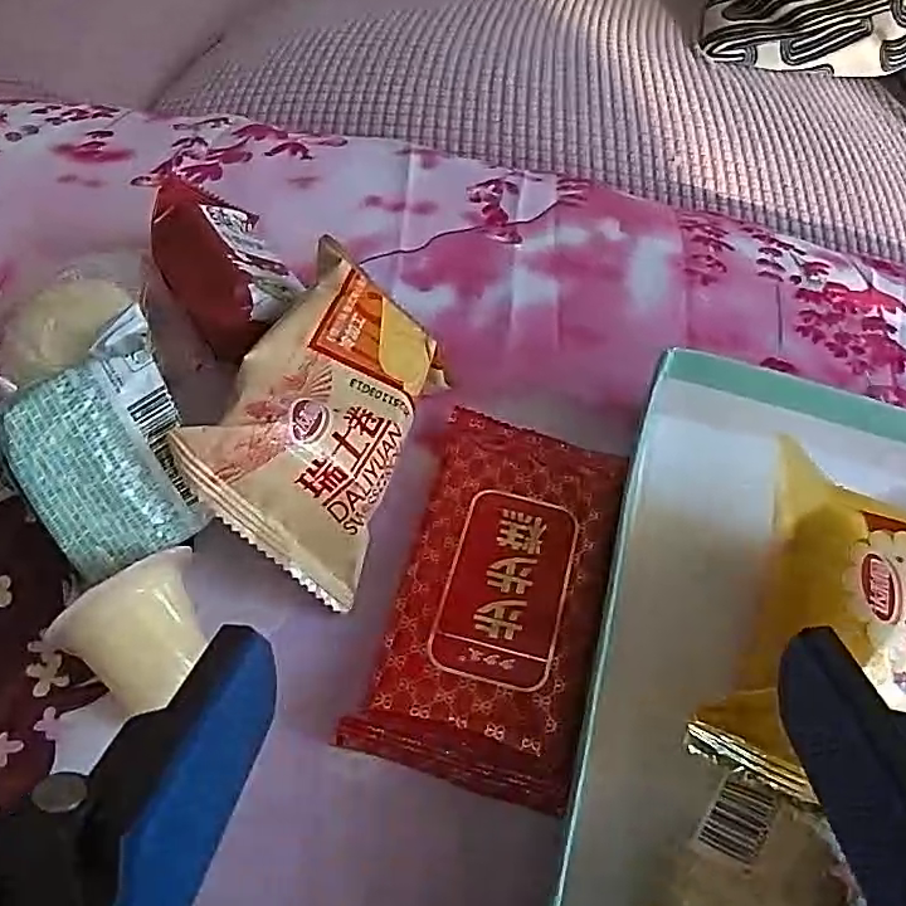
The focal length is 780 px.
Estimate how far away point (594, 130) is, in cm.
39.7
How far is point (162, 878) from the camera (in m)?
0.068
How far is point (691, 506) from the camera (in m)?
0.243
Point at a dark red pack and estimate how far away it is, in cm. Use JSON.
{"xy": [210, 267], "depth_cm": 23.5}
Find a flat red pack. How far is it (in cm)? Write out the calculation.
Position in the image: (487, 607)
Edges: (403, 578), (592, 638)
Span in pixels = sqrt((592 - 403)^2 + (638 - 578)^2) = 198 px
Real span ≈ 5.3 cm
Distance = focal length * real span / span in pixels = 780 * 5.3 / 198 = 20.9 cm
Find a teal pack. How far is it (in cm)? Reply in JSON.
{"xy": [84, 462], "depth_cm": 18.2}
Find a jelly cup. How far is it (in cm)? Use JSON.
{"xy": [136, 624], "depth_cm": 16.5}
